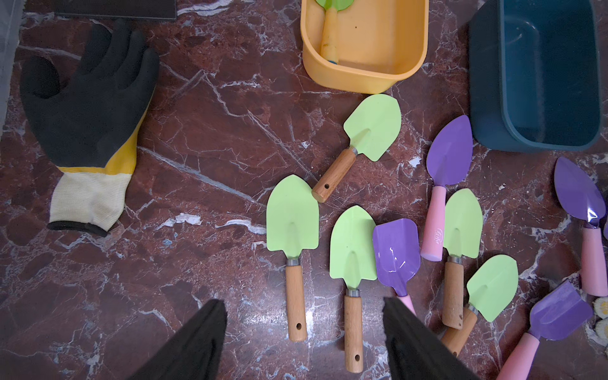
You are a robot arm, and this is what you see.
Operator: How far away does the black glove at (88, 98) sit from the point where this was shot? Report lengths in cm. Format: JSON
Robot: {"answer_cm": 23.7}
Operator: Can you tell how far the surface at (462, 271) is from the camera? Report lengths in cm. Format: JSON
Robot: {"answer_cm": 30.5}
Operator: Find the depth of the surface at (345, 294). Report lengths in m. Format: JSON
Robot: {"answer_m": 0.302}
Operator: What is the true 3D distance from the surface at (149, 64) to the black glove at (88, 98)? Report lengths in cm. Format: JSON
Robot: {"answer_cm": 7.4}
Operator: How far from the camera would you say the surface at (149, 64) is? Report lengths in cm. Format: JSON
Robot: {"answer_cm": 25.3}
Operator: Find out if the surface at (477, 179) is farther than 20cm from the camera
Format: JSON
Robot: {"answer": true}
